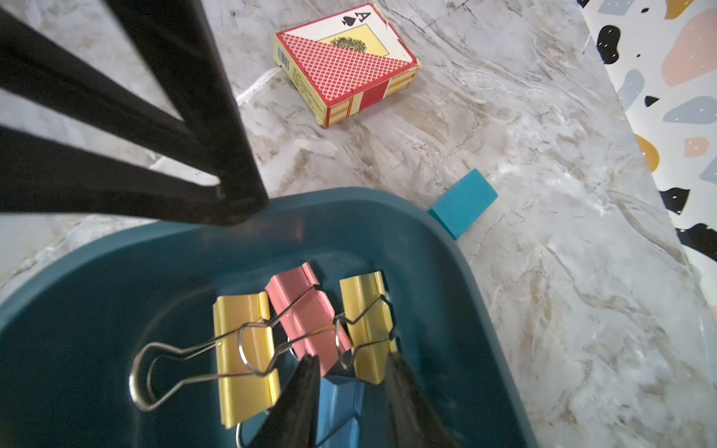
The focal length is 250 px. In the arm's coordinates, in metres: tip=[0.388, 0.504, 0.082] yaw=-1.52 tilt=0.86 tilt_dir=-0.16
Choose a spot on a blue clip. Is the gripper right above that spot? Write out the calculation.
Blue clip: at (339, 403)
Spot straight below the gripper: (337, 355)
Gap right in the image ≈ 0.002 m
Gap up in the image ≈ -0.019 m
Image right, in the arm's axes = (cos(yaw), sin(yaw)) = (cos(-1.52), sin(-1.52)) = (0.051, -0.999)
Image up, in the arm's axes = (-sin(yaw), cos(yaw)) = (0.999, 0.051)
Move = gap right * image right + gap up * image up = 0.002 * (0.051, -0.999) + (-0.019) * (0.999, 0.051) = (-0.019, -0.003) m
Target = tip + move = (0.388, 0.504) + (-0.019, -0.003) = (0.369, 0.501) m
Length of the move = sqrt((-0.019)^2 + (-0.003)^2) = 0.019 m
Lined up (within 0.02 m)? 0.019 < 0.02, so yes
